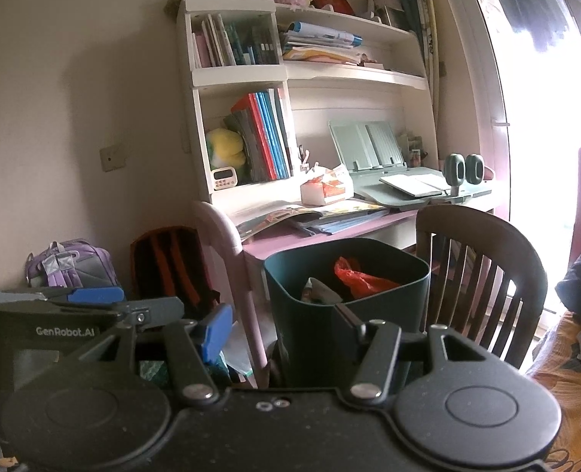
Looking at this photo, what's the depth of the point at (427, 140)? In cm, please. approximately 125.0 centimetres
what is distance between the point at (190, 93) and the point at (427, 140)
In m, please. approximately 1.106 metres
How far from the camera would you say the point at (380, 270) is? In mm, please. approximately 501 millimetres
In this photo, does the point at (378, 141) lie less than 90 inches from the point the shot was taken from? yes
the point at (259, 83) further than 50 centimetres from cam yes
